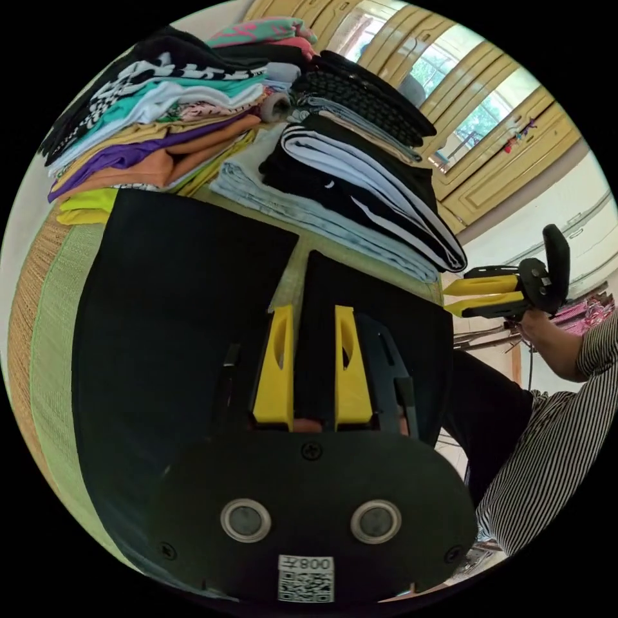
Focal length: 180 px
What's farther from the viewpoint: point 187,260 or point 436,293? Point 436,293.
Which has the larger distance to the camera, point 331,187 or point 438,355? Point 438,355.
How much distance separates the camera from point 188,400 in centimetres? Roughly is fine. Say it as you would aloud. Fifteen centimetres.
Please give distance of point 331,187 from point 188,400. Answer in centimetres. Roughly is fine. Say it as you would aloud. Thirty centimetres.
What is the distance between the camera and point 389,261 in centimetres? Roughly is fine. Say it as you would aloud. Twenty-nine centimetres.
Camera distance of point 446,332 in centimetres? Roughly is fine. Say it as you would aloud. Twenty-nine centimetres.
